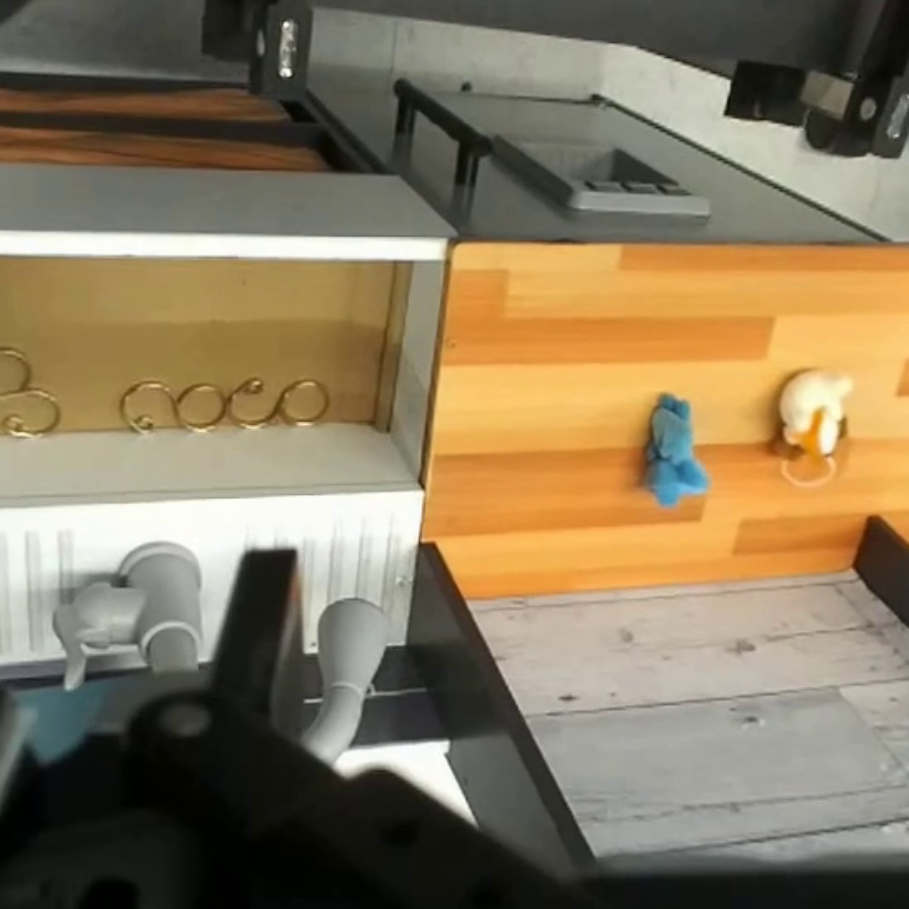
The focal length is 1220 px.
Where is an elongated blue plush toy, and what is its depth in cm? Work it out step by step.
Location: (679, 479)
Endpoints: (656, 406), (681, 498)
Span in pixels = √((681 - 656)² + (498 - 406)²) = 95 px
Physical span ≈ 6.4 cm
Depth = focal length × physical span / span in pixels = 1220 × 6.4 / 95 = 82.2 cm
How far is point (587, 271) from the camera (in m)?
0.73
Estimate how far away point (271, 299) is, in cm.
77.0
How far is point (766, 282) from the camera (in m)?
0.77
